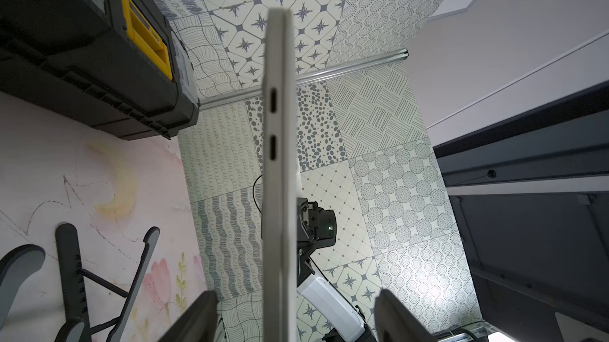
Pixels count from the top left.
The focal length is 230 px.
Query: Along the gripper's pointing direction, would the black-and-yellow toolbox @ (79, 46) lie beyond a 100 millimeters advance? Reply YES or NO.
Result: YES
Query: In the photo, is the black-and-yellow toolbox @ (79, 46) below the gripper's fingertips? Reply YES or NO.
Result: NO
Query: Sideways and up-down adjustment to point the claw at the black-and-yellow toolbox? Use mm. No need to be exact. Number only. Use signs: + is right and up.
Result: [-245, 90]
